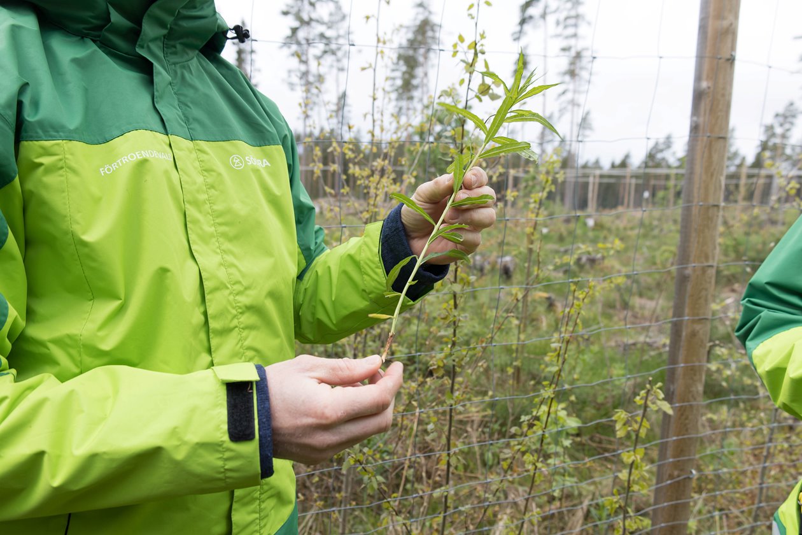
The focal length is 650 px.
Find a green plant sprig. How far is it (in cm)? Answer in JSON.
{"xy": [459, 174], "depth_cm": 64.4}
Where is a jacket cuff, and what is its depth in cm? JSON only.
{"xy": [264, 423], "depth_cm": 52.1}
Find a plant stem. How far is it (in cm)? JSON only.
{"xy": [420, 259], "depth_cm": 65.1}
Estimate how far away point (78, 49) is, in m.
0.616
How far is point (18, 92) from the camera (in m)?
0.543
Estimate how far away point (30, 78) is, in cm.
56.4
